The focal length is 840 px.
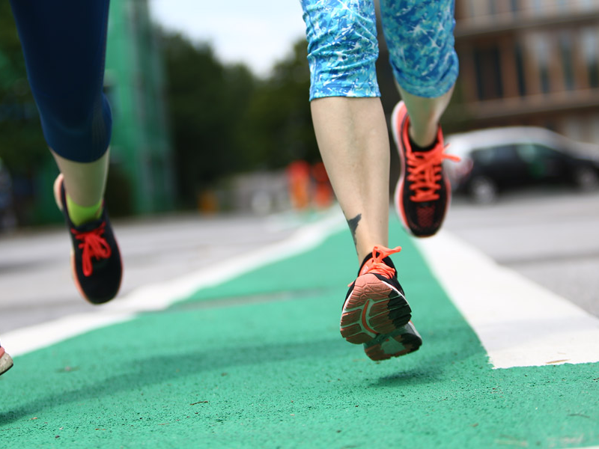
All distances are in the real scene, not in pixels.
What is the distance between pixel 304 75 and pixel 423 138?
55577 millimetres

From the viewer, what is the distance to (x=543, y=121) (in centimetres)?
4349

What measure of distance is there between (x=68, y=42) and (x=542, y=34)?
4268 cm

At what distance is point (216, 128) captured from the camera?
49.5 metres

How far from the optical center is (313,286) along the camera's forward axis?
4.03m

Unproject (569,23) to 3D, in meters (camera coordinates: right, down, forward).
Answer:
(13.24, -9.87, 41.43)

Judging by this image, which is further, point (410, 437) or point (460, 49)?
point (460, 49)

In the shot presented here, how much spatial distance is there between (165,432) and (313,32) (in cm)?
95

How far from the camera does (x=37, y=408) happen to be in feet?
5.93

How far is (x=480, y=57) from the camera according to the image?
4364cm

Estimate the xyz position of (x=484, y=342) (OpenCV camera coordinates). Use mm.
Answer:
(455, 289, 2070)

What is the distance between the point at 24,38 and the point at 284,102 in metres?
55.7

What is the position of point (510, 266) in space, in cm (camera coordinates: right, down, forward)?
(104, 20, 416)

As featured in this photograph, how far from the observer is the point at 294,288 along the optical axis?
13.2 feet

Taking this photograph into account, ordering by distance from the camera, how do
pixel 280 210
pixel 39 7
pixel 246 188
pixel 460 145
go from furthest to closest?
pixel 246 188 → pixel 280 210 → pixel 460 145 → pixel 39 7

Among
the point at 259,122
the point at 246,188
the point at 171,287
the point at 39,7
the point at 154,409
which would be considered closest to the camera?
the point at 154,409

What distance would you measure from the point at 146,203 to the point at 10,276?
29.5 metres

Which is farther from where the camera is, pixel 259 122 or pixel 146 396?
pixel 259 122

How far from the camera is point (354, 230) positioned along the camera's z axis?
6.11 feet

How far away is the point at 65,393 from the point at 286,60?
58.0 metres

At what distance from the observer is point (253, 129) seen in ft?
191

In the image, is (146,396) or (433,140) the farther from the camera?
(433,140)

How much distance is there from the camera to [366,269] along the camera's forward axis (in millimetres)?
1756
